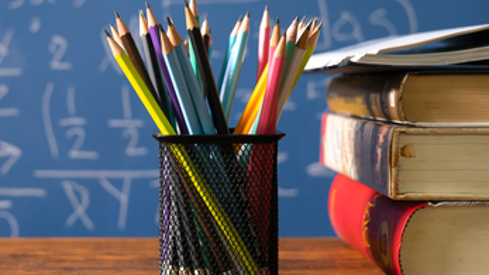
**What is the distance between the colored pencil at (206, 75) and the purple pencil at (164, 68), measured point to point? Report lengths in centimeters.**
about 2.5 centimetres

**Check whether the distance from the camera to the colored pencil at (206, 75) exceeds 120 centimetres. Answer yes or no.**
no

**Find the distance between the black mesh pencil holder and the camera. Report lengths in centimeters.**
about 48.9 centimetres

**Please tell me the depth of the purple pencil at (164, 68) as seen from the camera. Report lengths in centimeters.**
about 50.0 centimetres

